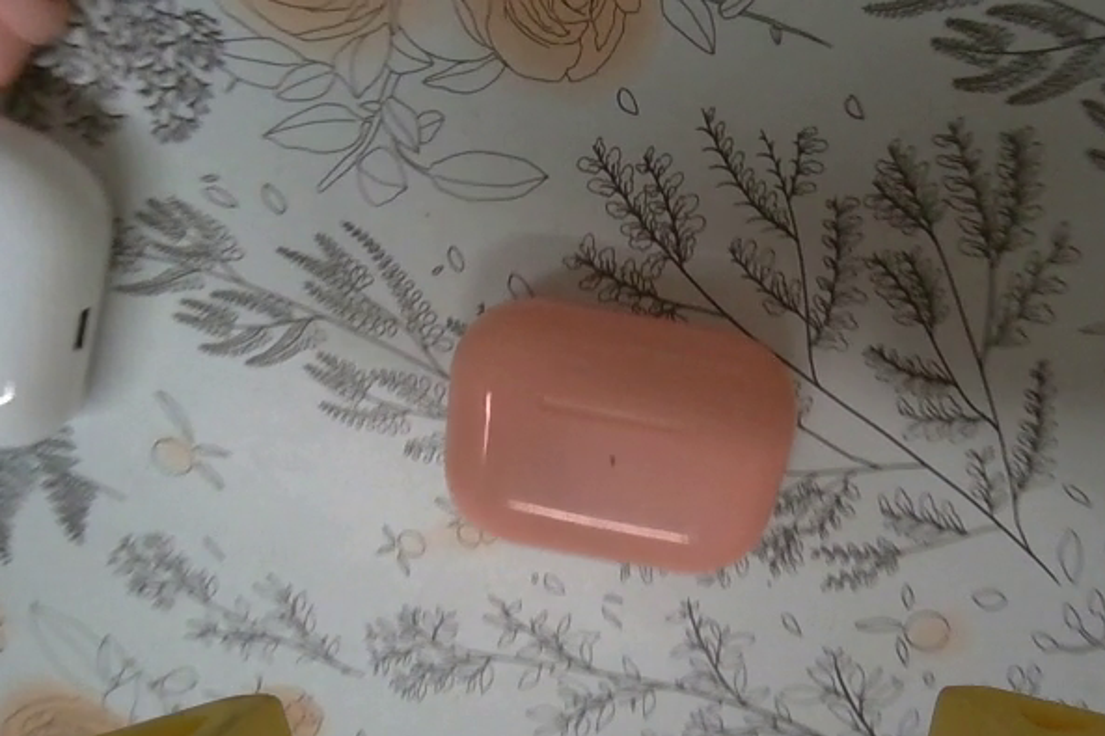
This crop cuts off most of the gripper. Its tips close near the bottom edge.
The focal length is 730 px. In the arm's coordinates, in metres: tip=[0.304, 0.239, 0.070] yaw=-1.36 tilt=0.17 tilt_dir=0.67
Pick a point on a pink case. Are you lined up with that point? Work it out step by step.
Pink case: at (619, 436)
Going straight down, the gripper lands at: (623, 579)
Error right in the picture: about 0.000 m
Error up in the picture: about 0.029 m
Picture right, in the arm's axes = (cos(yaw), sin(yaw)) = (cos(-1.36), sin(-1.36)) = (0.209, -0.978)
Picture up, in the arm's axes = (-sin(yaw), cos(yaw)) = (0.978, 0.209)
Move = error right * picture right + error up * picture up = 0.000 * (0.209, -0.978) + 0.029 * (0.978, 0.209) = (0.028, 0.006) m
Target = tip + move = (0.304, 0.239) + (0.028, 0.006) = (0.332, 0.245) m
Length of the move = sqrt(0.028^2 + 0.006^2) = 0.029 m
Lined up (within 0.02 m)? 0.029 >= 0.02, so no
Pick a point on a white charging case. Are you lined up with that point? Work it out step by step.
White charging case: at (56, 213)
Going straight down, the gripper lands at: (623, 579)
Error right in the picture: about -0.094 m
Error up in the picture: about 0.065 m
Picture right, in the arm's axes = (cos(yaw), sin(yaw)) = (cos(-1.36), sin(-1.36)) = (0.209, -0.978)
Picture up, in the arm's axes = (-sin(yaw), cos(yaw)) = (0.978, 0.209)
Move = error right * picture right + error up * picture up = -0.094 * (0.209, -0.978) + 0.065 * (0.978, 0.209) = (0.044, 0.106) m
Target = tip + move = (0.304, 0.239) + (0.044, 0.106) = (0.348, 0.345) m
Length of the move = sqrt(0.044^2 + 0.106^2) = 0.115 m
Lined up (within 0.02 m)? 0.115 >= 0.02, so no
